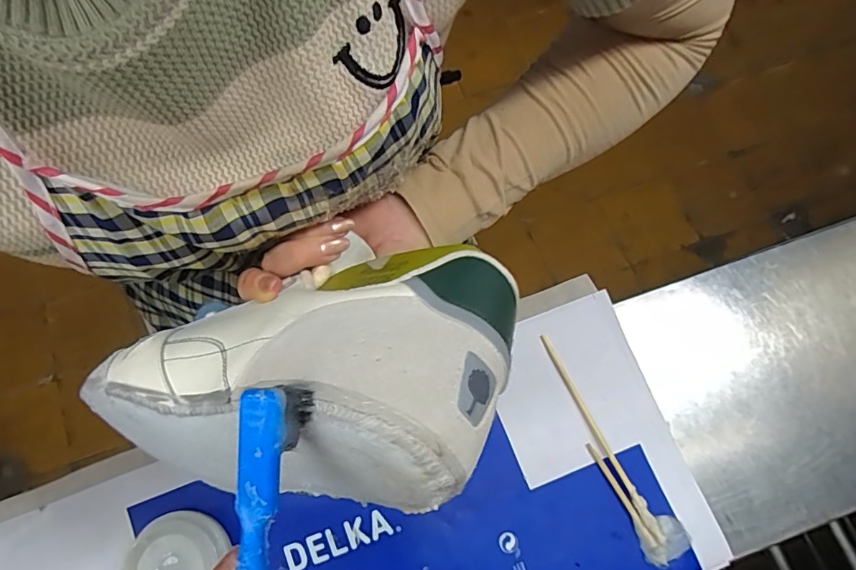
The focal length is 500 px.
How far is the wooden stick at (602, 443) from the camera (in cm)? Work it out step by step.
Edge pixels: (546, 336), (656, 546)
True size ≈ 20.4 cm
Apparent size = √((656 - 546)² + (546 - 336)²) = 237 px
Distance from the camera = focal length × true size / apparent size = 500 × 20.4 / 237 = 43.0 cm
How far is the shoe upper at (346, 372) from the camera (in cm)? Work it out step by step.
Edge pixels: (85, 380), (492, 424)
True size ≈ 18.2 cm
Apparent size = √((492 - 85)² + (424 - 380)²) = 409 px
Distance from the camera = focal length × true size / apparent size = 500 × 18.2 / 409 = 22.2 cm
